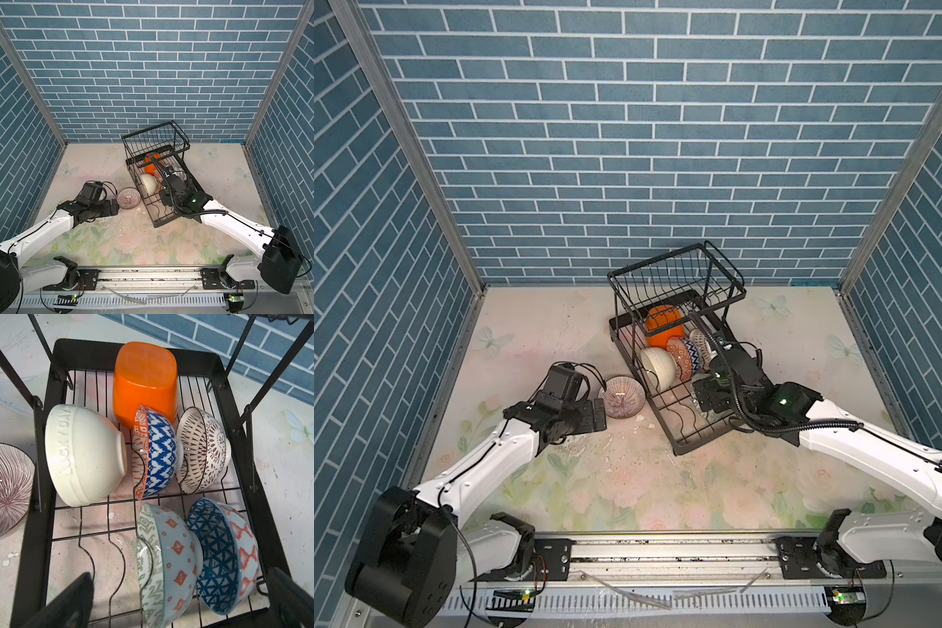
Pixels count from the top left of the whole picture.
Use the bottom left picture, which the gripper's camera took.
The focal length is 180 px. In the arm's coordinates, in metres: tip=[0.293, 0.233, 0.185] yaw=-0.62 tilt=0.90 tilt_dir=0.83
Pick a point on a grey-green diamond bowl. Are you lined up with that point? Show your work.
Grey-green diamond bowl: at (167, 564)
Spot straight below the gripper: (166, 574)
Error right in the image ≈ 0.001 m
Error up in the image ≈ 0.007 m
Image right, in the arm's axes = (cos(yaw), sin(yaw)) = (cos(-0.62), sin(-0.62)) = (0.814, -0.581)
Image up, in the arm's axes = (-sin(yaw), cos(yaw)) = (0.581, 0.814)
Move = error right · image right + error up · image up = 0.001 · (0.814, -0.581) + 0.007 · (0.581, 0.814) = (0.005, 0.005) m
Target = tip + move = (0.293, 0.233) + (0.005, 0.005) = (0.298, 0.238) m
Length of the move = √(0.005² + 0.005²) = 0.007 m
Lined up (within 0.02 m)? 0.007 < 0.02, so yes
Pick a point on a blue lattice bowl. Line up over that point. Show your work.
Blue lattice bowl: at (221, 555)
Spot straight below the gripper: (166, 574)
Error right in the image ≈ 0.086 m
Error up in the image ≈ 0.016 m
Image right, in the arm's axes = (cos(yaw), sin(yaw)) = (cos(-0.62), sin(-0.62)) = (0.814, -0.581)
Image up, in the arm's axes = (-sin(yaw), cos(yaw)) = (0.581, 0.814)
Move = error right · image right + error up · image up = 0.086 · (0.814, -0.581) + 0.016 · (0.581, 0.814) = (0.079, -0.037) m
Target = tip + move = (0.293, 0.233) + (0.079, -0.037) = (0.372, 0.196) m
Length of the move = √(0.079² + (-0.037)²) = 0.087 m
Lined up before the move (within 0.02 m)? 0.087 ≥ 0.02, so no
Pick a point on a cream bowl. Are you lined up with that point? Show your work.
Cream bowl: at (83, 455)
Spot straight below the gripper: (166, 574)
Error right in the image ≈ -0.083 m
Error up in the image ≈ 0.097 m
Image right, in the arm's axes = (cos(yaw), sin(yaw)) = (cos(-0.62), sin(-0.62)) = (0.814, -0.581)
Image up, in the arm's axes = (-sin(yaw), cos(yaw)) = (0.581, 0.814)
Move = error right · image right + error up · image up = -0.083 · (0.814, -0.581) + 0.097 · (0.581, 0.814) = (-0.011, 0.127) m
Target = tip + move = (0.293, 0.233) + (-0.011, 0.127) = (0.282, 0.360) m
Length of the move = √((-0.011)² + 0.127²) = 0.127 m
Lined up (within 0.02 m)? 0.127 ≥ 0.02, so no
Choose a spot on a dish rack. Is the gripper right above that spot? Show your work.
Dish rack: at (35, 558)
Spot straight below the gripper: (166, 574)
Error right in the image ≈ -0.133 m
Error up in the image ≈ 0.012 m
Image right, in the arm's axes = (cos(yaw), sin(yaw)) = (cos(-0.62), sin(-0.62)) = (0.814, -0.581)
Image up, in the arm's axes = (-sin(yaw), cos(yaw)) = (0.581, 0.814)
Move = error right · image right + error up · image up = -0.133 · (0.814, -0.581) + 0.012 · (0.581, 0.814) = (-0.101, 0.087) m
Target = tip + move = (0.293, 0.233) + (-0.101, 0.087) = (0.192, 0.320) m
Length of the move = √((-0.101)² + 0.087²) = 0.133 m
Lined up (within 0.02 m)? 0.133 ≥ 0.02, so no
